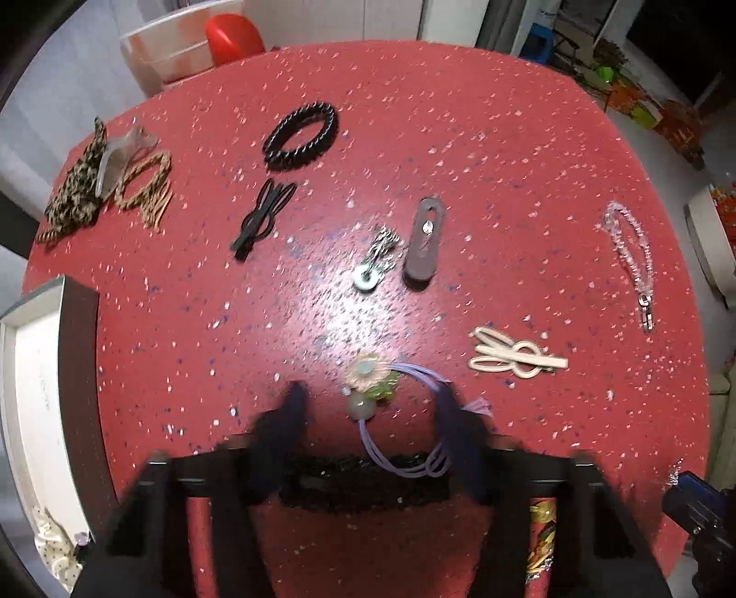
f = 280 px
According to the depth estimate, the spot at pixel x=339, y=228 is 14.7 centimetres from the camera.
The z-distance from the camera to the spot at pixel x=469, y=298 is 14.0 centimetres.
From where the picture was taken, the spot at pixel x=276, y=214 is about 14.8 centimetres away.
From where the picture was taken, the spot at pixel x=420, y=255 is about 13.7 centimetres away.
